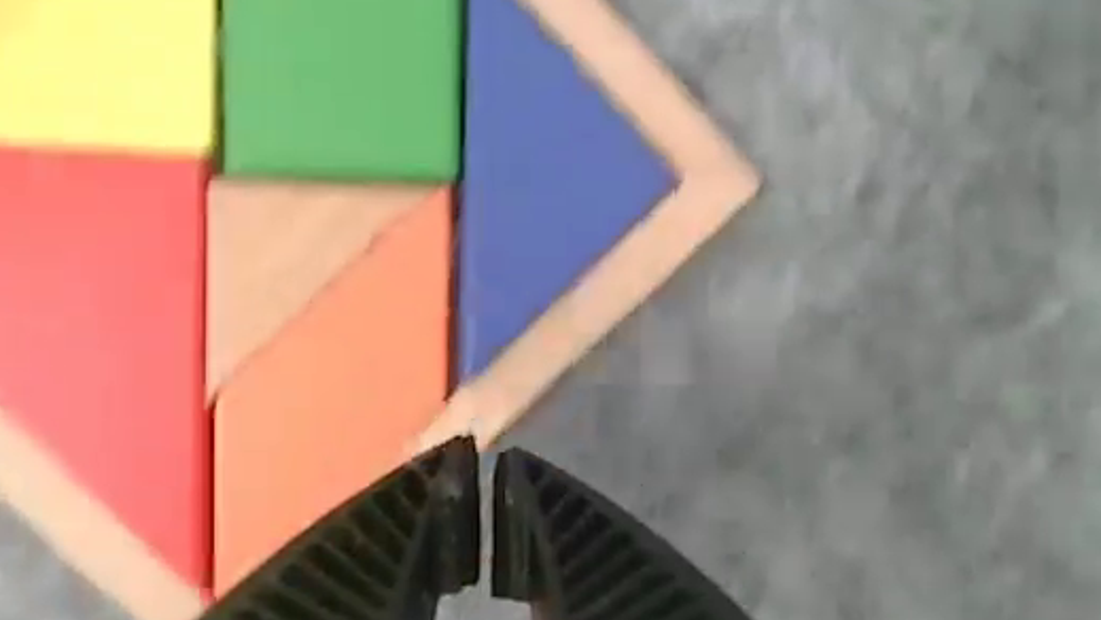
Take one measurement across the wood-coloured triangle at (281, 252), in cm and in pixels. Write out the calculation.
Real span ≈ 2.3 cm
Edge pixels: (215, 181), (318, 292)
Span in the image = √((318 − 215)² + (292 − 181)²) = 151 px
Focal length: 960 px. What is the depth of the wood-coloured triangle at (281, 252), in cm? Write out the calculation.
Distance = focal length × real span ÷ span in the image = 960 × 2.3 ÷ 151 = 14.6 cm
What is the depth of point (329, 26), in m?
0.148
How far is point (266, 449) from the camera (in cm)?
15.0
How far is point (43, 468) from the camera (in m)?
0.147
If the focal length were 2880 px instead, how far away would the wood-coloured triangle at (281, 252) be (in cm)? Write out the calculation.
Distance = focal length × real span ÷ span in the image = 2880 × 2.3 ÷ 151 = 43.9 cm
